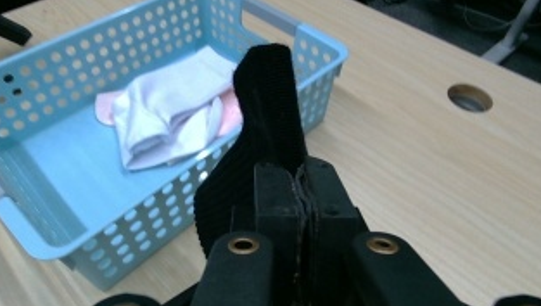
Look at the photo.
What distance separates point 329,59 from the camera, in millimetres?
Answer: 357 millimetres
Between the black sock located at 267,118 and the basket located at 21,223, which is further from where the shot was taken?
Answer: The basket
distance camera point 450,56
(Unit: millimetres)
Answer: 486 millimetres
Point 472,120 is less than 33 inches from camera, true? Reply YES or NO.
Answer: YES
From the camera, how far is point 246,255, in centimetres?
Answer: 6.7 centimetres
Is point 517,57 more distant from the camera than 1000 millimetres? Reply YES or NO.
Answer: YES
